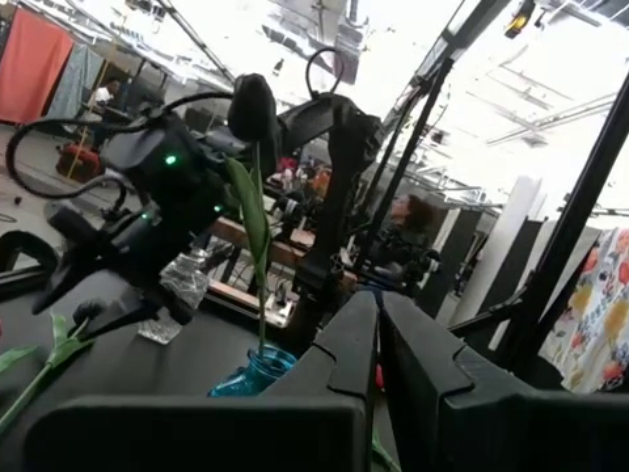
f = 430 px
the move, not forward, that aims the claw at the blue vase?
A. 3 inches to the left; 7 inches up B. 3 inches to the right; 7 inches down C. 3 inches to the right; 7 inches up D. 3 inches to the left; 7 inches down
D
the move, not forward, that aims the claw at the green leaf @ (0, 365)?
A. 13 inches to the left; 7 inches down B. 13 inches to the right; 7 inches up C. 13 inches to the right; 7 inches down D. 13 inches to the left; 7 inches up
A
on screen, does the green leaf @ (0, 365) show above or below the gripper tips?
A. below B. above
A
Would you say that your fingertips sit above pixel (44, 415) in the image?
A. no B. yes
B
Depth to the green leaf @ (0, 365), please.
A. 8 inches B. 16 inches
B
